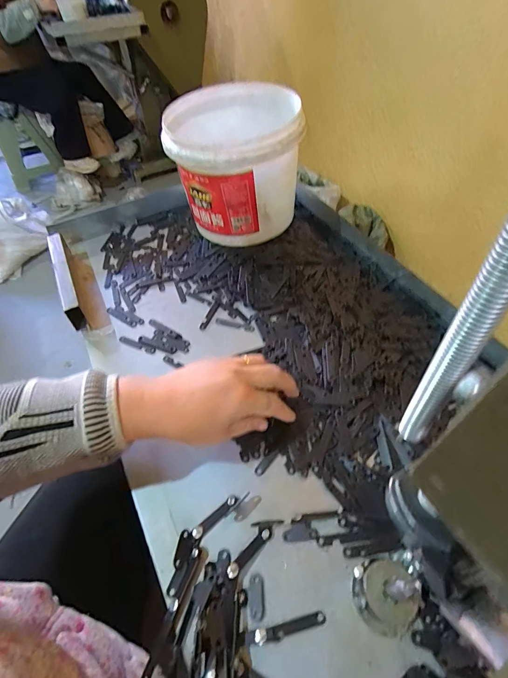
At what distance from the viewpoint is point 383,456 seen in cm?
33.4

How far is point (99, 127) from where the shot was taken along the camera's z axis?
206.2 cm

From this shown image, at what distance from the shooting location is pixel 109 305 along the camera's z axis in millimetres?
483

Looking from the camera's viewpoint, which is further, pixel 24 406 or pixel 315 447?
pixel 315 447

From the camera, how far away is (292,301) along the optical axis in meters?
0.46

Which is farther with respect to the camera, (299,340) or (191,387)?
(299,340)

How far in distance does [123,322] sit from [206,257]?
15.8 cm

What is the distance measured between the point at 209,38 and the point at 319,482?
8.797 ft

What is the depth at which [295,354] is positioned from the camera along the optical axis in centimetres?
41.3

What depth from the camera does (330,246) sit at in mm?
518

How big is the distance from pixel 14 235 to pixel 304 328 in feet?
6.05

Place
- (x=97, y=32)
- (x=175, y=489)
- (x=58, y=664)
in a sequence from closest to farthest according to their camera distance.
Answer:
(x=58, y=664)
(x=175, y=489)
(x=97, y=32)

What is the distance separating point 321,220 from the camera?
1.850 feet

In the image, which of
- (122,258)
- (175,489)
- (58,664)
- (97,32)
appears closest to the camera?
(58,664)

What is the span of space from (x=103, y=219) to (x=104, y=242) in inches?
1.95

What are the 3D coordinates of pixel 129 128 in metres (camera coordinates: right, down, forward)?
(-0.746, -1.261, 2.131)

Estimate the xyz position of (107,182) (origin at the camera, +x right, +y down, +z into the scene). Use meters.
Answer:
(-0.884, -0.943, 2.141)

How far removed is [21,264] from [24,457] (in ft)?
5.80

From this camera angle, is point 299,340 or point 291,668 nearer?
point 291,668

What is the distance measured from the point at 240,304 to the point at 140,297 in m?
0.14

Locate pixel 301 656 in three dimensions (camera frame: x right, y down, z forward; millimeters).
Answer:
(34, 227, 254)

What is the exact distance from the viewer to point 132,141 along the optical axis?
7.051 feet

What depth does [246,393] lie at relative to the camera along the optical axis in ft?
0.97
